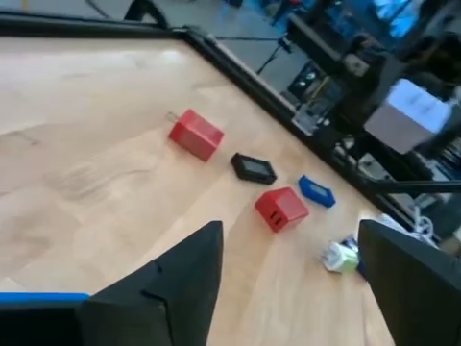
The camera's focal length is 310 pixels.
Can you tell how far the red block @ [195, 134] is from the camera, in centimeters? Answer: 36.4 centimeters
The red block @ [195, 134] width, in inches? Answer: 2.1 inches
